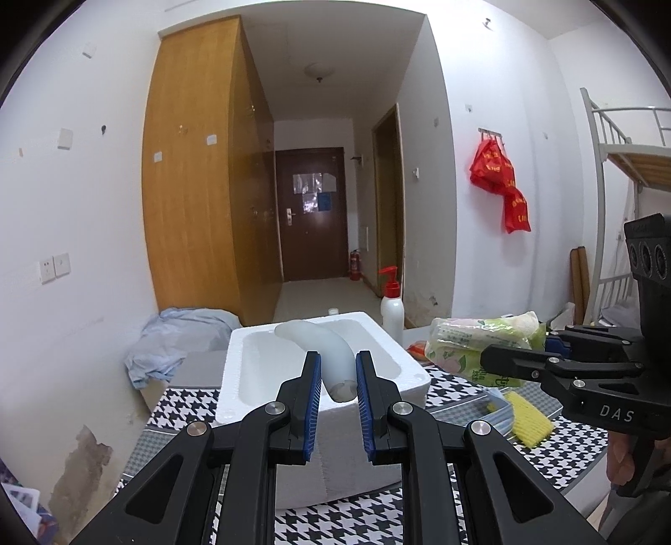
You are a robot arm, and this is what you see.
<question>Pixel (382,372) is less than 0.15 m from camera, true?</question>
<answer>no</answer>
<question>how much deeper in the frame is pixel (249,319) than pixel (400,367)
Give it in meters. Tell me briefly.</question>
<answer>Relative to the camera, pixel (249,319) is deeper than pixel (400,367) by 1.38 m.</answer>
<question>quick q: pixel (318,120) farther from cam than pixel (485,101)?</question>
<answer>yes</answer>
<question>I'm trying to figure out if pixel (313,72) or pixel (333,168) is closer to the camera. Which? Tell me briefly.</question>
<answer>In the depth comparison of pixel (313,72) and pixel (333,168), the closer one is pixel (313,72).</answer>
<question>How far is pixel (249,319) from pixel (313,72)? Give it in meters. Tell me briefly.</question>
<answer>The distance of pixel (249,319) from pixel (313,72) is about 2.42 m.</answer>
<question>How distant is pixel (400,367) from pixel (382,372)? Give it in meters. Tell me briefly.</question>
<answer>Taking depth into account, pixel (382,372) and pixel (400,367) are 0.03 m apart.</answer>
<question>need distance pixel (333,168) to pixel (485,101)
Give it in meters. Tell me briefly.</question>
<answer>Measured in 3D, the distance from pixel (333,168) to pixel (485,101) is 2.74 m.</answer>
